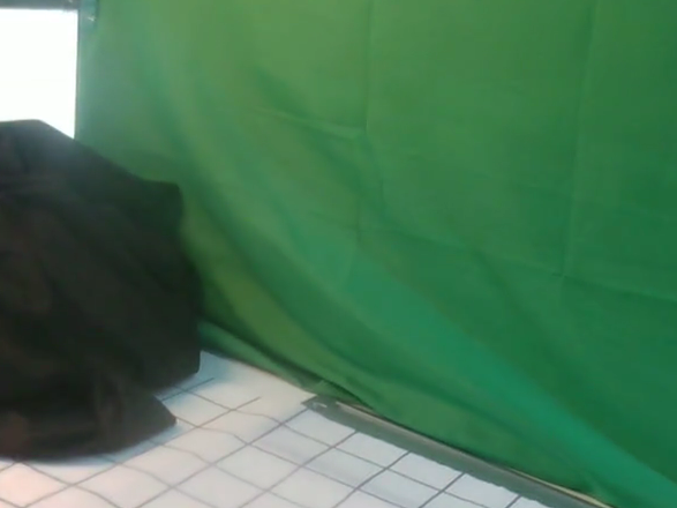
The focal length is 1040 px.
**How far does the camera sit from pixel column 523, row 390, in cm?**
78.0 centimetres.

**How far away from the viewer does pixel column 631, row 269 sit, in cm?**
That's 70.8 centimetres.

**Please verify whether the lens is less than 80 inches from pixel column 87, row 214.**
Yes

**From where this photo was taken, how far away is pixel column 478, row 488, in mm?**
Estimated at 784 millimetres.

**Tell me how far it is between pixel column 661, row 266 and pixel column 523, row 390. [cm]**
It comes to 15.2 centimetres.

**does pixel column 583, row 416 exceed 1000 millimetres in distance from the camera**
No

